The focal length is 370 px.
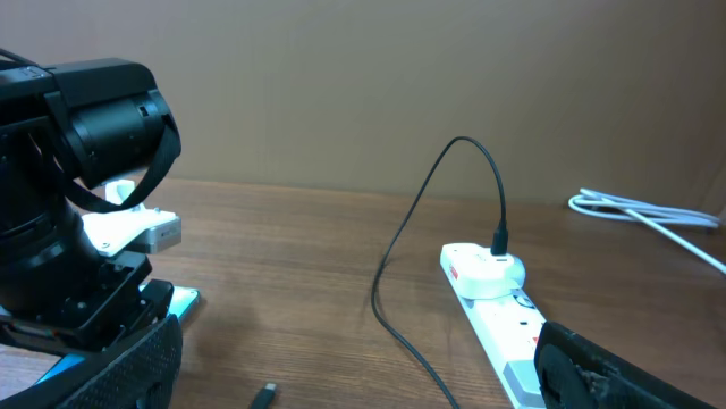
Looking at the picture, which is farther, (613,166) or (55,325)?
(613,166)

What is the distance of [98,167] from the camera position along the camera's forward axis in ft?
0.68

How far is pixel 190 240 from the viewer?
0.48 metres

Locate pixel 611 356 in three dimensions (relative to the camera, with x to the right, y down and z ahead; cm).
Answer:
(5.0, 3.0, 7.3)

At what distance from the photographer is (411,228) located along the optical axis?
537 millimetres

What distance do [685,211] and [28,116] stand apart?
800mm

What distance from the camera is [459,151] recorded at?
0.61 m

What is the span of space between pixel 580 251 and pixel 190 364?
0.49 metres

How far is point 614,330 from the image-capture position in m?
0.37

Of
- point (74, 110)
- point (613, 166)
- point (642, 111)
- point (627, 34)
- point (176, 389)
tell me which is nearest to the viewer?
point (74, 110)

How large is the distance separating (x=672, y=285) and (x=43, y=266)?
609 millimetres

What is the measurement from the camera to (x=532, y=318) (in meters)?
0.34

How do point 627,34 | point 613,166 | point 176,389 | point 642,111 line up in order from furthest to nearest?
point 613,166 → point 642,111 → point 627,34 → point 176,389

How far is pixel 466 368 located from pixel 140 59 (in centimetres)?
64.0

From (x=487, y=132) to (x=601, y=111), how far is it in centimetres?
17.3

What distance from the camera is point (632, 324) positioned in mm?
379

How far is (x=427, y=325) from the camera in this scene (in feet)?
1.19

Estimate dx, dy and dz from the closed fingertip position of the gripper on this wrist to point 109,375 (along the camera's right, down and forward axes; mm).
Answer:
(-47, -3, -27)

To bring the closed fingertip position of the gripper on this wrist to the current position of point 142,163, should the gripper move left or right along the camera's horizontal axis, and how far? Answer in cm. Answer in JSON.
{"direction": "left", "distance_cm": 13.6}

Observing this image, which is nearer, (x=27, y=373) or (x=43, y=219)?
(x=43, y=219)

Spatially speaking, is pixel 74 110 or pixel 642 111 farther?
pixel 642 111

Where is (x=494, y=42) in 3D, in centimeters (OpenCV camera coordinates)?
(19.7, -23.5, 53.5)

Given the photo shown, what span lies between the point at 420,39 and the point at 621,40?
285mm

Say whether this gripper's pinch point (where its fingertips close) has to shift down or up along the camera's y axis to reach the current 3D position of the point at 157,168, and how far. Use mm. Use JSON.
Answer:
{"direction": "up", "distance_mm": 57}

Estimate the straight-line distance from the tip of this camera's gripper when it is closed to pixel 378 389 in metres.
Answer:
0.23

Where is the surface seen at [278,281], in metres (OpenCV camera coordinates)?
(-0.090, 0.087, 0.412)

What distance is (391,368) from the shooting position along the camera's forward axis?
31.4 centimetres
